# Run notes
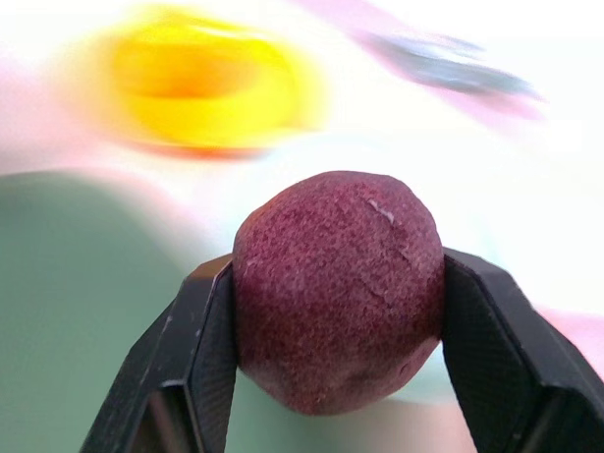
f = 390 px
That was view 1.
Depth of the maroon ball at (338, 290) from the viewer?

roughly 7.6 cm

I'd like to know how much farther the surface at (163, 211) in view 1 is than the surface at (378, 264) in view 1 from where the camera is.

roughly 14.8 cm

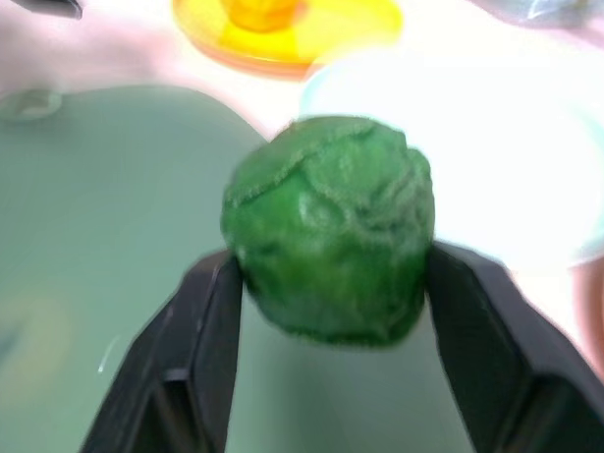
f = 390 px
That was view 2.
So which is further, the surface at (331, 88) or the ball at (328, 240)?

the surface at (331, 88)

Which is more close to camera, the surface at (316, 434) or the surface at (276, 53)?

the surface at (316, 434)

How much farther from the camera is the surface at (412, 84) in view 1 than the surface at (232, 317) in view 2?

33.3 cm

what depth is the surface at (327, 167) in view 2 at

roughly 8.0 cm

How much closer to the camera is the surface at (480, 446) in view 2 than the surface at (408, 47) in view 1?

41.6 cm

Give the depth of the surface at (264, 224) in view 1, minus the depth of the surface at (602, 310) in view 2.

-9.0 cm

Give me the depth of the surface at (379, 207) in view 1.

roughly 8.3 cm

